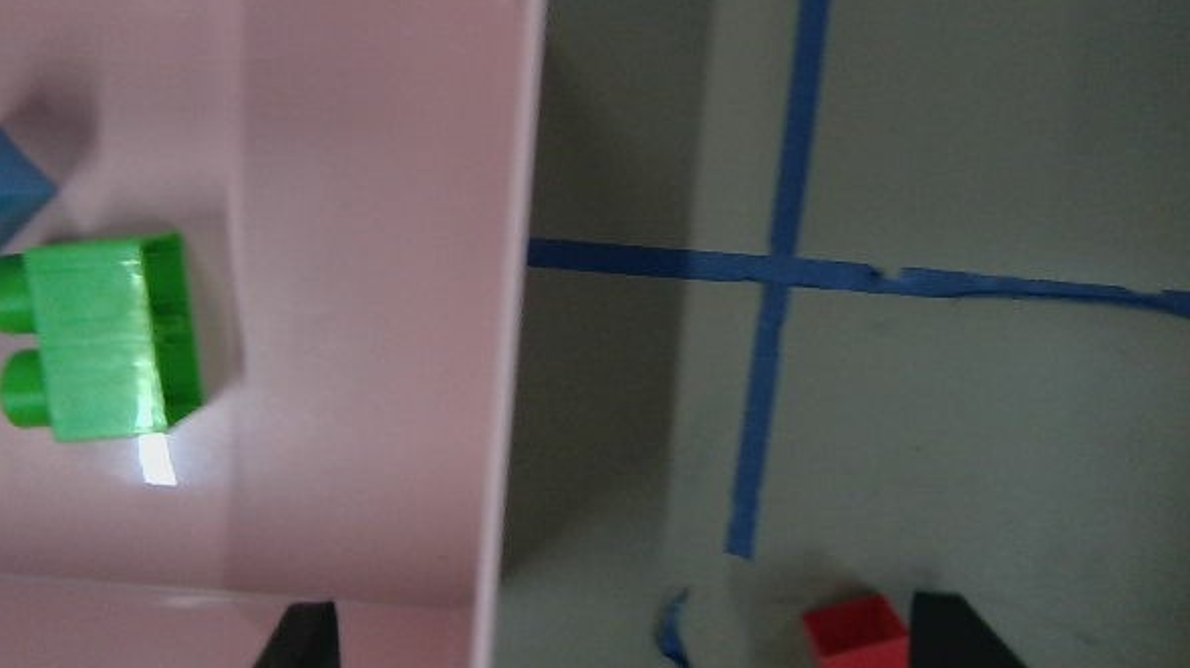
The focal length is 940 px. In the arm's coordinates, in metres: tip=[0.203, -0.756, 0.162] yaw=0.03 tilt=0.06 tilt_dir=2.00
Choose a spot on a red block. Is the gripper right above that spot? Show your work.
Red block: at (860, 634)
Going straight down, the gripper lands at: (596, 416)
Error right in the picture ≈ 0.089 m
Error up in the picture ≈ -0.076 m
Picture right, in the arm's axes = (cos(yaw), sin(yaw)) = (cos(0.03), sin(0.03)) = (1.000, 0.030)
Picture up, in the arm's axes = (-sin(yaw), cos(yaw)) = (-0.030, 1.000)
Move = error right * picture right + error up * picture up = 0.089 * (1.000, 0.030) + (-0.076) * (-0.030, 1.000) = (0.091, -0.073) m
New position = tip + move = (0.203, -0.756) + (0.091, -0.073) = (0.294, -0.829) m
Distance to move = sqrt(0.091^2 + (-0.073)^2) = 0.117 m
Lined up (within 0.02 m)? 0.117 >= 0.02, so no
